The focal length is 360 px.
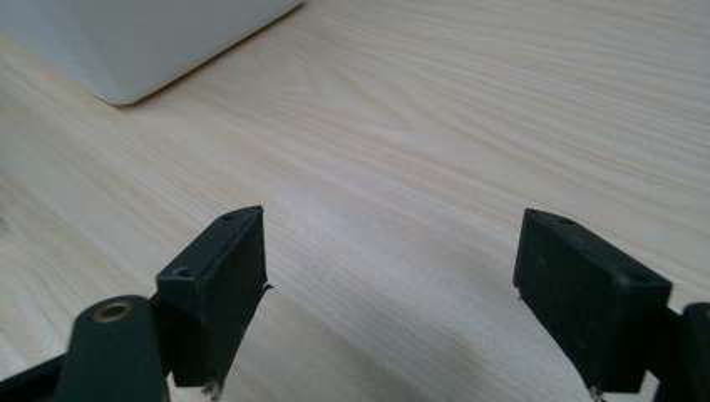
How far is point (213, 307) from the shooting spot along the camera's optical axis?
70 mm

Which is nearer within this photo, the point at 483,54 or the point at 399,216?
the point at 399,216

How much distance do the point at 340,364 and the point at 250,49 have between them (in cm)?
19.4

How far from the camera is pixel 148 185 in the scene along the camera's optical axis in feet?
0.55

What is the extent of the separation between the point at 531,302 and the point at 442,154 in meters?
0.10

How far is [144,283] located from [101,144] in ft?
0.29

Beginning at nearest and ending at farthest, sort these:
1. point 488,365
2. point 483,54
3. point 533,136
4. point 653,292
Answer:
point 653,292 < point 488,365 < point 533,136 < point 483,54

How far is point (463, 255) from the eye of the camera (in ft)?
0.47

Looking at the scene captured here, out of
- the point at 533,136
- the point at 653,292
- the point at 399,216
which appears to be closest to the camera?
the point at 653,292

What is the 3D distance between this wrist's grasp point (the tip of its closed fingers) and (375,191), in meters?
0.05

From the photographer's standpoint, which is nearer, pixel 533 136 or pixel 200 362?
pixel 200 362

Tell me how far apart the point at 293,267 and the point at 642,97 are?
0.20 m

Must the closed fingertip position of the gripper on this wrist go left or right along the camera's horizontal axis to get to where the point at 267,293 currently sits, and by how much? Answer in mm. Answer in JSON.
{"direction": "left", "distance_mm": 41}

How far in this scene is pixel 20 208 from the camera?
0.16 meters

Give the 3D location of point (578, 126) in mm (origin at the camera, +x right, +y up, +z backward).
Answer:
(114, 38, -183)

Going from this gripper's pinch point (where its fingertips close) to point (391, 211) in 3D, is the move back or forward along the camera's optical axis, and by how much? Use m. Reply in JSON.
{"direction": "forward", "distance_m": 0.043}

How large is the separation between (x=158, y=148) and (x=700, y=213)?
0.25 meters

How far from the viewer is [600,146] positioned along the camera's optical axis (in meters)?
0.17

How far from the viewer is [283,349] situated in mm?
123

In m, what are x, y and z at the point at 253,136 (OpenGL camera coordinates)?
(-0.050, 0.033, -0.183)

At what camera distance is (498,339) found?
4.87 inches

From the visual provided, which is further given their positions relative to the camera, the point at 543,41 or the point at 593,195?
the point at 543,41

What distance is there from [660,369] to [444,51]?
7.94 inches

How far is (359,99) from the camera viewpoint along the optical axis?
198 mm

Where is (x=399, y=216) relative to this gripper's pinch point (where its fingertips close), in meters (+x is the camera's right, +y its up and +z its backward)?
(0.010, 0.002, -0.041)

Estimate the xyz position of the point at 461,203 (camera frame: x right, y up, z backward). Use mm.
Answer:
(46, -1, -157)

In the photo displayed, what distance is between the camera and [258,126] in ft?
0.61
